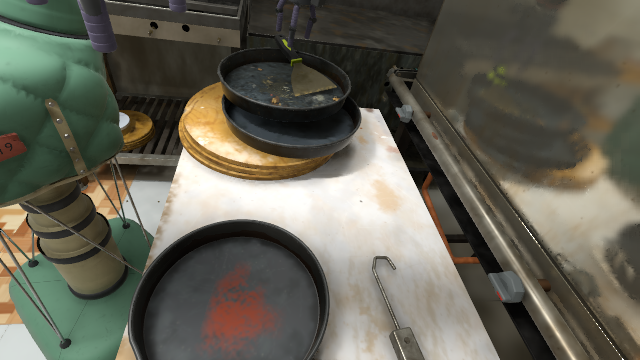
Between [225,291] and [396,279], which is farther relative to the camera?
[396,279]

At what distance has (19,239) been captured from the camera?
1335mm

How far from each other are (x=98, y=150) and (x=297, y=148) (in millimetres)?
430

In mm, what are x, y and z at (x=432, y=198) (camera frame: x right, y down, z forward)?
(707, 116, 1955)

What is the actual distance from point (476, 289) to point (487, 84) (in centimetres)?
127.9

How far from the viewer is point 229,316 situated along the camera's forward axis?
43.6 cm

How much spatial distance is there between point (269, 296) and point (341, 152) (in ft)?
1.326

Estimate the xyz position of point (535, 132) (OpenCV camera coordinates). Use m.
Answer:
(0.316, -0.070, 0.456)

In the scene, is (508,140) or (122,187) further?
(122,187)

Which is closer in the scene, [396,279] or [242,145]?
[396,279]

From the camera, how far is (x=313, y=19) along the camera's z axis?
2.545 ft

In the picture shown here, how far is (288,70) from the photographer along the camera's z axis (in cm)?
84.9

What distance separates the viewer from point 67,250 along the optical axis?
859 mm

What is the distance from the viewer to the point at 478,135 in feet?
1.885

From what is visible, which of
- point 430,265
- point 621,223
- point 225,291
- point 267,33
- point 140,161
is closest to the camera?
point 621,223

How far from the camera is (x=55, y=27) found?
1.828 feet

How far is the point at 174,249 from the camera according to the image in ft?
1.540

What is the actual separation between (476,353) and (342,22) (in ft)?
4.747

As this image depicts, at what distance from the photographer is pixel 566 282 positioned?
1.324ft

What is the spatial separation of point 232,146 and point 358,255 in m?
0.335

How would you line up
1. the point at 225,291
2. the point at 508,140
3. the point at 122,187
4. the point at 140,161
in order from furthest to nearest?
the point at 122,187 > the point at 140,161 > the point at 508,140 > the point at 225,291

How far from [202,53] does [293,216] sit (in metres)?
1.623

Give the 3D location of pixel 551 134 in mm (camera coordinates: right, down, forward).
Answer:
(321, -63, 431)
